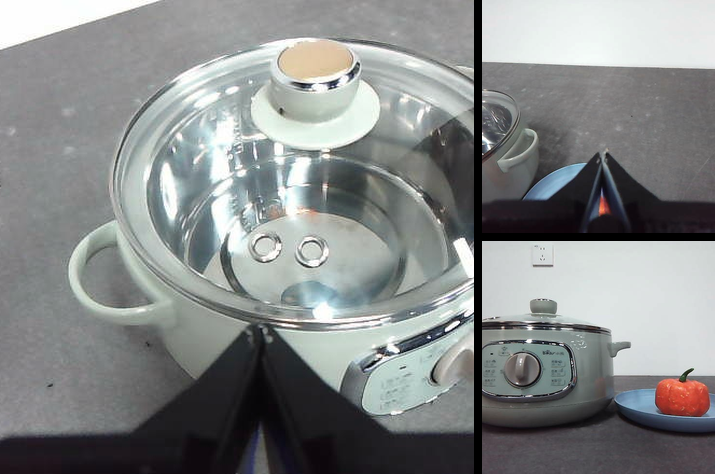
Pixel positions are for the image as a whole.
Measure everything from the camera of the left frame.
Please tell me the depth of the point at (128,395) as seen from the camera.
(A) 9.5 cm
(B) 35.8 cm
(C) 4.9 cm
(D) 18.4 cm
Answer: B
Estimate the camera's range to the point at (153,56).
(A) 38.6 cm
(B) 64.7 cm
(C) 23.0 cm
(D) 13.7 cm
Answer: B
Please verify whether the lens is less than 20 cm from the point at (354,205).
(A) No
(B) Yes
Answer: A
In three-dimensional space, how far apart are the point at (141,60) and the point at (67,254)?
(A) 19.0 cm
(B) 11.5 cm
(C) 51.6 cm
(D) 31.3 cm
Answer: D
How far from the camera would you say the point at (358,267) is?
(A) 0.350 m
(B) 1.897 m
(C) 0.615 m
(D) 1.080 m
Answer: A
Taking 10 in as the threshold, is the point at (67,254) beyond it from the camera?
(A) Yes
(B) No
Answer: A
